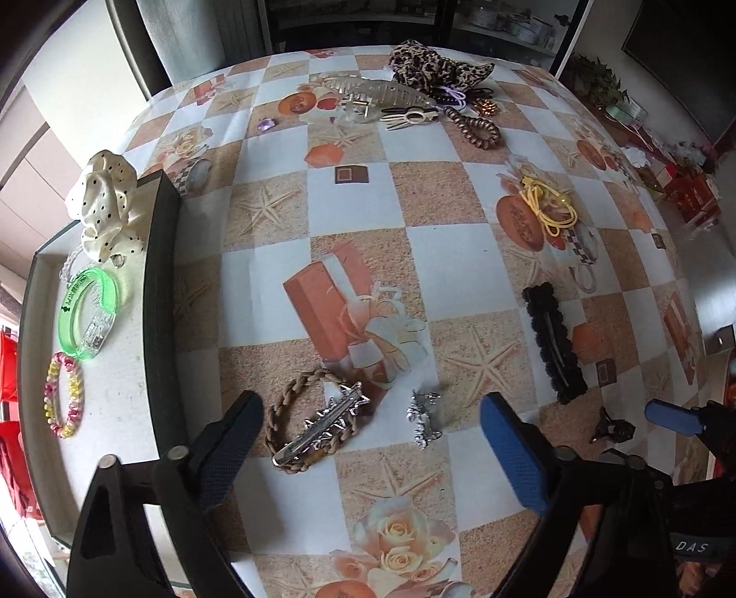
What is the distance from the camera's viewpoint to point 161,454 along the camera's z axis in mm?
104

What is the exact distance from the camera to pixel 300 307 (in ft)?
0.542

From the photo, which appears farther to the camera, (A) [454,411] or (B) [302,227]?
(B) [302,227]

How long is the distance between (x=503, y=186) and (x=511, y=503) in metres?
0.237

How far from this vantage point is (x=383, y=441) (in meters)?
0.144

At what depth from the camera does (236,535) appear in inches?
4.73

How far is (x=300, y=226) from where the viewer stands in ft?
0.597

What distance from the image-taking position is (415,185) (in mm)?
197

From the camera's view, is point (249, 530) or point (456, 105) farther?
point (456, 105)

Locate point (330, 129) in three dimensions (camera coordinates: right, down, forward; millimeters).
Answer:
(-37, -168, 216)

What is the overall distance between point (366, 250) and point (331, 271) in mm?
26

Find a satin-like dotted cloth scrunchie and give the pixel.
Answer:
[108,207]

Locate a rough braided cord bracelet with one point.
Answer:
(295,405)

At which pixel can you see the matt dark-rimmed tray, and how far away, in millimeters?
(157, 295), 143 millimeters

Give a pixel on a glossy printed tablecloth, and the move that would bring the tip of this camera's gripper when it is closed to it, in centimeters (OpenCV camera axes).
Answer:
(359,221), offset (-0.8, -9.7, 5.4)

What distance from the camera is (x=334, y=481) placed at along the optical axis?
0.136m

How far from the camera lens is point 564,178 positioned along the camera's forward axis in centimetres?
21.5

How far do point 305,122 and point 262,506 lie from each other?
308 millimetres

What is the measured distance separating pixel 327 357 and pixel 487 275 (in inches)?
4.51

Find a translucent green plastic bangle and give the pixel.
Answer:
[88,313]

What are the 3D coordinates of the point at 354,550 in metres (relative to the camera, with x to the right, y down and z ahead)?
(-0.010, 0.137, 0.123)

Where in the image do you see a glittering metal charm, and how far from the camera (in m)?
(423, 419), 0.146 m

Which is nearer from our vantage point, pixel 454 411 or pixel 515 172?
pixel 454 411
